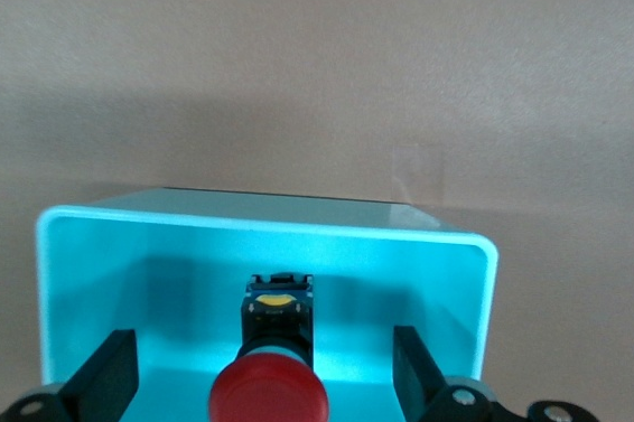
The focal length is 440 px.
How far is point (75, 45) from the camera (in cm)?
19.6
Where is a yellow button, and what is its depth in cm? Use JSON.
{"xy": [274, 300], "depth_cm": 16.6}
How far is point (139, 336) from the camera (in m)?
0.21
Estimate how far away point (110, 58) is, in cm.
19.7
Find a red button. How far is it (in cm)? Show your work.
Pixel: (267, 395)
Edges: (211, 395), (326, 395)
Size in the image = 326 − 211 = 115 px
Physical size ≈ 3.7 cm
Depth = focal length × physical size / size in the image = 440 × 3.7 / 115 = 14.2 cm
